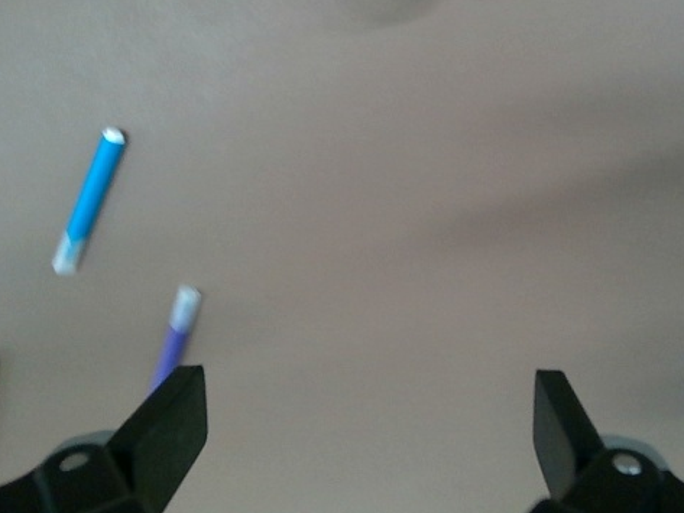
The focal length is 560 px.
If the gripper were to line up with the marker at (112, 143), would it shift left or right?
From what I can see, left.
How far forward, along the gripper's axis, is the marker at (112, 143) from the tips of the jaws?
It's 29.4 centimeters.
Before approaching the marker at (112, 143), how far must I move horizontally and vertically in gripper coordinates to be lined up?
You'd move 22.8 centimeters left and 5.4 centimeters up.
